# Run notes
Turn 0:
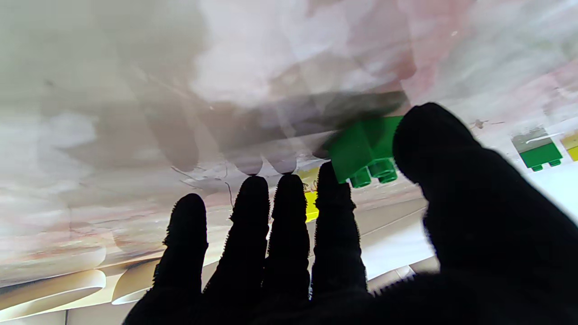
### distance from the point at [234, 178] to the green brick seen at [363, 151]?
7.5 centimeters

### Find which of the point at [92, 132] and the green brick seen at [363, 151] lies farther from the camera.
the green brick seen at [363, 151]

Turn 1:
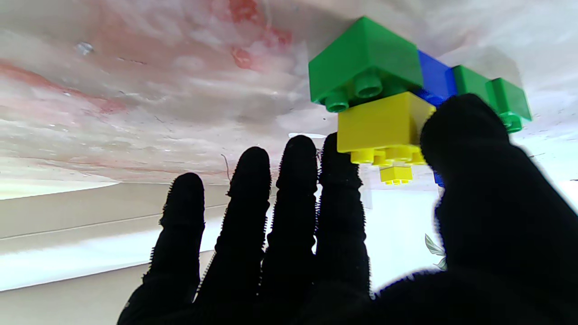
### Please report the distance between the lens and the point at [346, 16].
8.6 centimeters

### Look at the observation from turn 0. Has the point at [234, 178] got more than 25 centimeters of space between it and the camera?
no

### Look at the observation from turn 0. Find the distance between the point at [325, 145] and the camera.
12.5 centimeters

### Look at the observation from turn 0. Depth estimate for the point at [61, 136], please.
7.5 centimeters

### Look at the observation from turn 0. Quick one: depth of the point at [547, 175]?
62.1 centimeters

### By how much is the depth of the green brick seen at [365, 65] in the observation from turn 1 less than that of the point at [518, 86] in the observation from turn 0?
3.0 centimeters

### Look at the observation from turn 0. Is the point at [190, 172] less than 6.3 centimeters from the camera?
no

